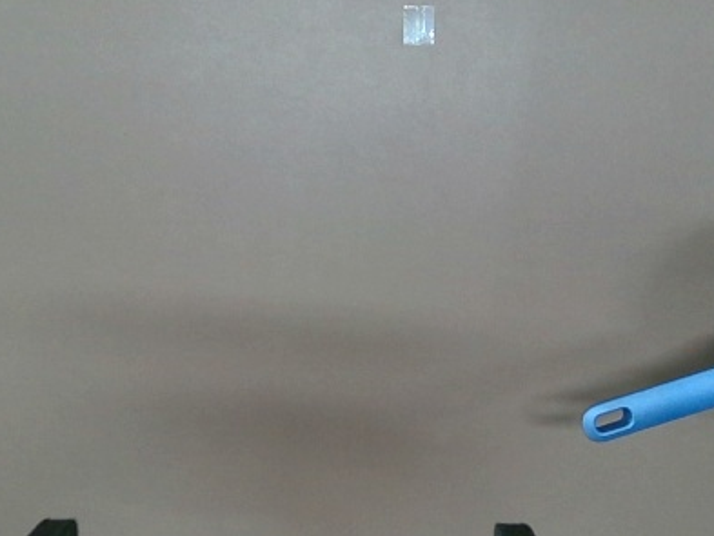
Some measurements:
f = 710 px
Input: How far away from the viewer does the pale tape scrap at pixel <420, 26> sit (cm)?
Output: Somewhere near 56.4 cm.
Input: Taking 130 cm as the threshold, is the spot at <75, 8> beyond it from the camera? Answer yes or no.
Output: no
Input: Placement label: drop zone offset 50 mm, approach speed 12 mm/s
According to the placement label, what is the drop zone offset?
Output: The drop zone offset is 50 mm.
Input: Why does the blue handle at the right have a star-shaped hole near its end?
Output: The hole near the end of the handle is actually an elongated oval slot, not a star.
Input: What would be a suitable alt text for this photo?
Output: A mostly bare grey-brown surface with a blue handle reaching in from the right and a small shiny clear patch near the top.
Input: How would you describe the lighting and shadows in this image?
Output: The lighting is dim and soft, with blurry shadows spread across the lower part of the surface.
